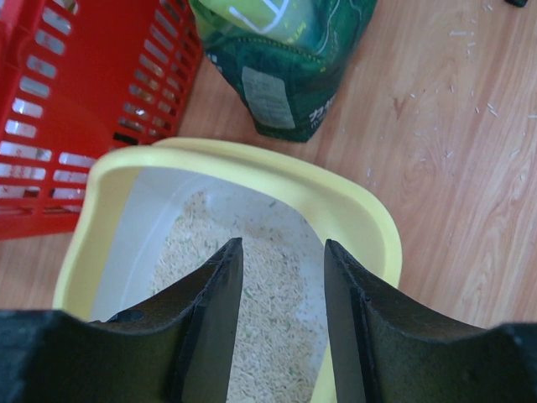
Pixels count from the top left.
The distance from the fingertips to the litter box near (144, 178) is 0.26 m.
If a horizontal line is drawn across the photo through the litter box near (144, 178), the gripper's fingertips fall below it.
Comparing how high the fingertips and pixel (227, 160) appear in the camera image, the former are lower.
